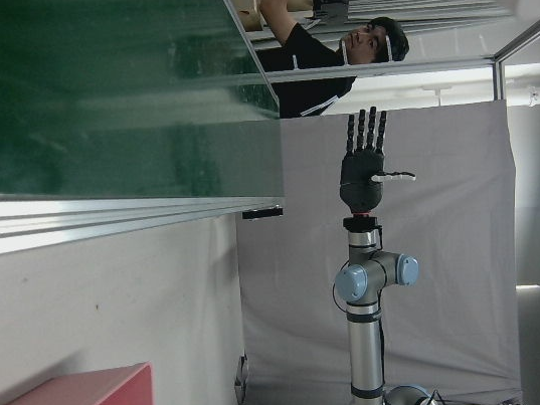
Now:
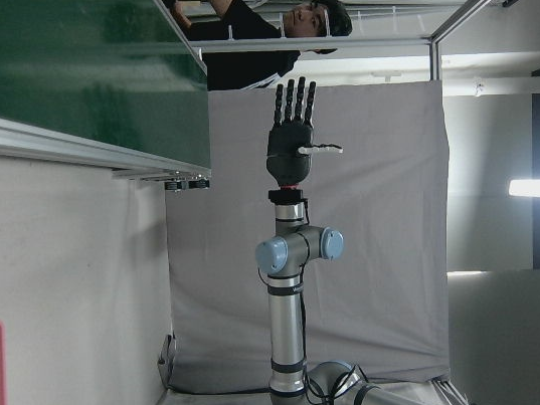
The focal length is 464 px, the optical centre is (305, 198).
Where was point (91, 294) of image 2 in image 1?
[186, 324]
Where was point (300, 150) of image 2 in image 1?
[373, 178]
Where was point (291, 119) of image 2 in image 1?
[363, 147]
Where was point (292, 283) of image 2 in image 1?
[371, 310]
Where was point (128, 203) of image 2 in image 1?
[209, 233]
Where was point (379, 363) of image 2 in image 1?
[449, 385]
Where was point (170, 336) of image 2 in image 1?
[243, 357]
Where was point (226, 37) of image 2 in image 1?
[292, 67]
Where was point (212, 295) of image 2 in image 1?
[282, 317]
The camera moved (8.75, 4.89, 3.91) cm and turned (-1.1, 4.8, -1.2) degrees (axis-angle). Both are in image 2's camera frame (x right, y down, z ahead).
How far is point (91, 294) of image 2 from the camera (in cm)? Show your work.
In image 1: (186, 324)
Lens distortion: small
Corrected for the turn = (186, 324) rotated by (1.1, -4.8, 1.2) degrees = (142, 315)
Shift in x = 142 − 91 = 51 px
Pixels from centre = 142 − 305 = -163 px
Depth = (focal length × move right − pixels from centre × move ahead) / shift = (464 × 8.75 − (-163) × 3.91) / 51 = (4060 − (-637.33)) / 51 = 4697.33 / 51 = 92.1 cm
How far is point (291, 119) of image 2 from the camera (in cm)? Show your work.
In image 1: (363, 147)
Lens distortion: small
Corrected for the turn = (363, 147) rotated by (1.1, -4.8, 1.2) degrees = (325, 139)
Shift in x = 325 − 291 = 34 px
Pixels from centre = 325 − 305 = 20 px
Depth = (focal length × move right − pixels from centre × move ahead) / shift = (464 × 8.75 − 20 × 3.91) / 34 = (4060 − 78.2) / 34 = 3981.8 / 34 = 117.1 cm
